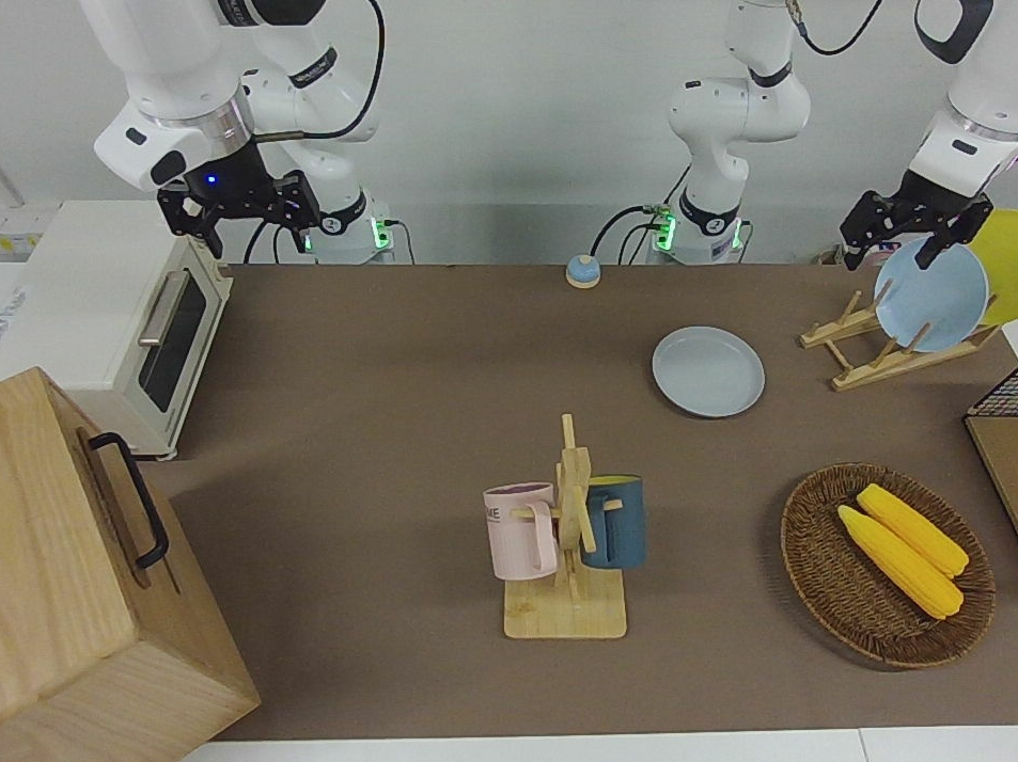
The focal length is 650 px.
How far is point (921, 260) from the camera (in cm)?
80.2
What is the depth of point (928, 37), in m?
0.630
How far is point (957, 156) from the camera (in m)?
0.611
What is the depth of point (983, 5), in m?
0.575
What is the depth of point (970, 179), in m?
0.603
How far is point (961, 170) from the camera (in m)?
0.606
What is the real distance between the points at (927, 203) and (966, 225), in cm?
10.1
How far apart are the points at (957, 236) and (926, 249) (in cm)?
3.5
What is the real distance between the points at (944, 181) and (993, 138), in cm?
5.6
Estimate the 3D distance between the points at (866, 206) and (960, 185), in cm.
11.8
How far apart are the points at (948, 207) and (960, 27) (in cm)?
17.2
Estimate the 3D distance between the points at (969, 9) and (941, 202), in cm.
17.9
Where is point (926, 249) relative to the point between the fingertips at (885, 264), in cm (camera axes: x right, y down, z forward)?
4.3, -1.6, -1.3
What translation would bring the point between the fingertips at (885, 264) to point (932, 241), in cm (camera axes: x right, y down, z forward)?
4.4, -2.3, -2.2
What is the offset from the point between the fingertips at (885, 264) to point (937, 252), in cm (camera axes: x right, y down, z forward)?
4.8, -0.9, -2.7
